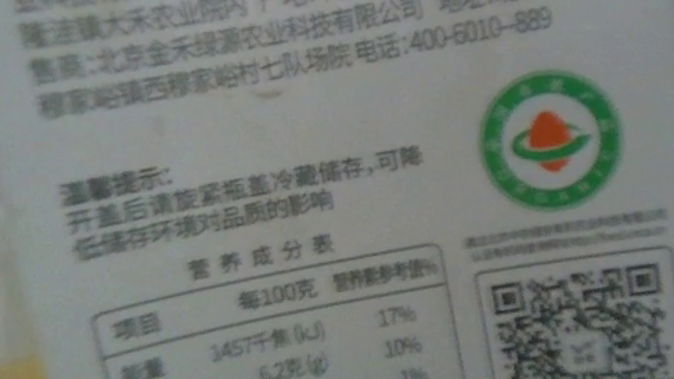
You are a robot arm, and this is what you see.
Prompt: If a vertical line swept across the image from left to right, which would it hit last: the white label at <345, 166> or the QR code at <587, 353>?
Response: the QR code

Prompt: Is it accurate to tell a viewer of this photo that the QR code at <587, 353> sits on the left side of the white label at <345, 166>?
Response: no

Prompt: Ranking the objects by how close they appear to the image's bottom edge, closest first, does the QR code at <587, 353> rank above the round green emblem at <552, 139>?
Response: yes

